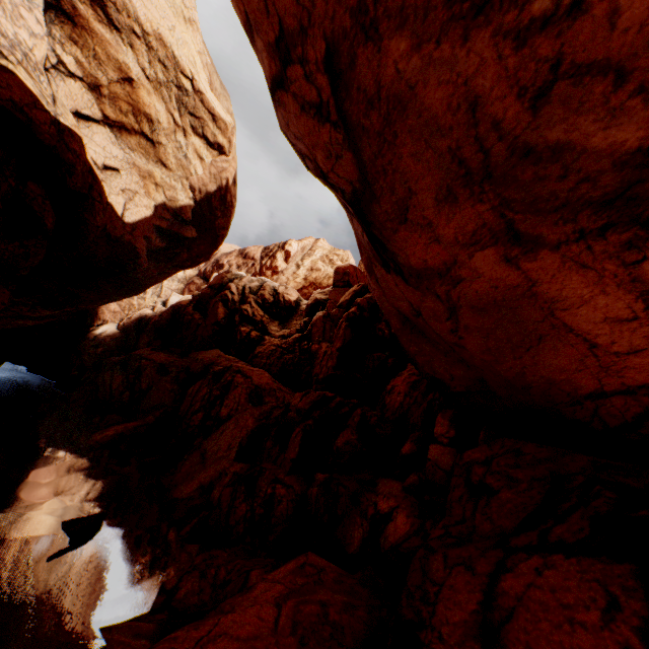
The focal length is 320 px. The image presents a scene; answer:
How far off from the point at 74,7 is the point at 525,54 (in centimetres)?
1743

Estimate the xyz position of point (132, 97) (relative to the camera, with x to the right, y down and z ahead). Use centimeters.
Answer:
(-932, -1099, 1573)

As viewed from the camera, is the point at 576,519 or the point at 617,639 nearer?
the point at 617,639

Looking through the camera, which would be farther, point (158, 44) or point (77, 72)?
point (158, 44)

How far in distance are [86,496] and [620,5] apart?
71.1ft

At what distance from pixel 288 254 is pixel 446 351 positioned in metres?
33.4

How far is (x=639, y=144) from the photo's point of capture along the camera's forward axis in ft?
12.2

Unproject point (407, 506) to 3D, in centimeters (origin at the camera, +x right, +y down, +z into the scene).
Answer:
(272, 600, 1070)

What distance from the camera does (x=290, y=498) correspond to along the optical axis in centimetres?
1338

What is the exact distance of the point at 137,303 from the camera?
3956 centimetres

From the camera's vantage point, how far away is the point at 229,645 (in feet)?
24.4

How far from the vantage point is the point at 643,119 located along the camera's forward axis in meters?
3.58

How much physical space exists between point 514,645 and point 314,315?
29.8 m

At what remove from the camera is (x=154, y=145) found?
1797 centimetres

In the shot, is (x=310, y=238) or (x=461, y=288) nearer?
(x=461, y=288)

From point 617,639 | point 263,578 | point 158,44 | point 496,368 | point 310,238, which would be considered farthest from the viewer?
point 310,238

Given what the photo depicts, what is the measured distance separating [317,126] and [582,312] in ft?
19.4

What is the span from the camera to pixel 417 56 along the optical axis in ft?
14.1

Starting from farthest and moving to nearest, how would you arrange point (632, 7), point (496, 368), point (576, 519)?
point (496, 368) > point (576, 519) > point (632, 7)

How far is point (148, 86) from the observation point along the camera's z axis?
16250 mm

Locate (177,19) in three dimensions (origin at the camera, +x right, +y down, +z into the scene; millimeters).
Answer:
(-8015, -16668, 17750)

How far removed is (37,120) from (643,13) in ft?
47.5

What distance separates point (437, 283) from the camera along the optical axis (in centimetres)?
770
